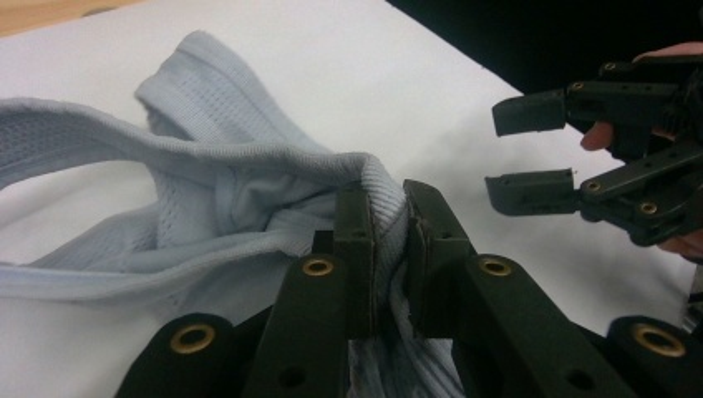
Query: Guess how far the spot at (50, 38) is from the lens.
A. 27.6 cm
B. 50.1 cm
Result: A
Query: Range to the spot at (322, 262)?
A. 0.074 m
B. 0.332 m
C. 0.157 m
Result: A
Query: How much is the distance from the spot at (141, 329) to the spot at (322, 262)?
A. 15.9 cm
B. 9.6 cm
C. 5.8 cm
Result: A
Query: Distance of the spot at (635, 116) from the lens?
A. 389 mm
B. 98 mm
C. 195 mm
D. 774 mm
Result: C
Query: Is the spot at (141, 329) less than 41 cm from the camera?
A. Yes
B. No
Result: A
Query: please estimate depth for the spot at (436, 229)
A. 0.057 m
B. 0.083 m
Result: B
